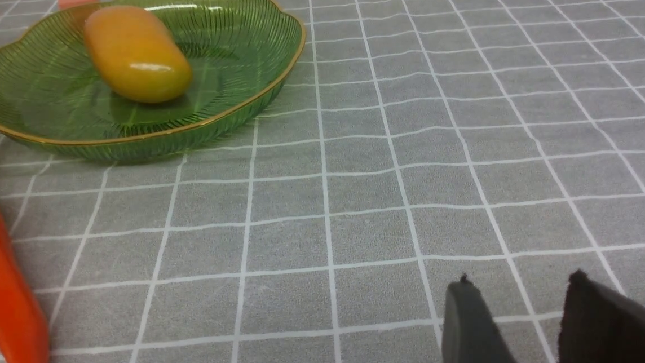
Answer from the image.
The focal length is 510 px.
> From where this photo was taken, how far away is the spot at (423, 126)? In meters, please. Just the number.
0.370
> how far the spot at (423, 126) from the spot at (70, 40)
In meters, please. Just the number.
0.313
> What's the spatial distance between the spot at (233, 254) and the spot at (407, 320)? In meters, please. Just the number.
0.105
> How far away does the spot at (233, 254) sit from the point where this was shot? In meters, please. Just the number.
0.290
> So how much further back is the spot at (275, 162) than the spot at (181, 338), then? In meters, please. Just the number.
0.102
